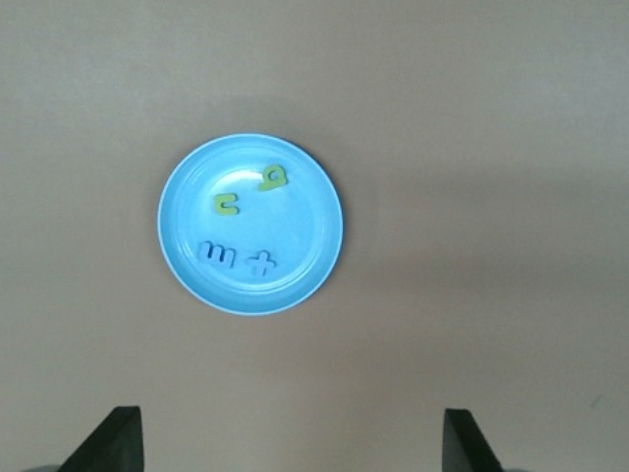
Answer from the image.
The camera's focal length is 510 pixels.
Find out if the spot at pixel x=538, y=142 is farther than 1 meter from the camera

No

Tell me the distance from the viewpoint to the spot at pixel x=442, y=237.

About 0.579 meters

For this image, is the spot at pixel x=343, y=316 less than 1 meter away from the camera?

Yes

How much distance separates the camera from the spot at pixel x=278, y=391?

About 0.619 meters

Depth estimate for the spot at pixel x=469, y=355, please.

About 0.608 meters

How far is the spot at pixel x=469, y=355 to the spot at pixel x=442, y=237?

About 0.150 meters

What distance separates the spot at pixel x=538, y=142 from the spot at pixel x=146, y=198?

About 0.436 meters

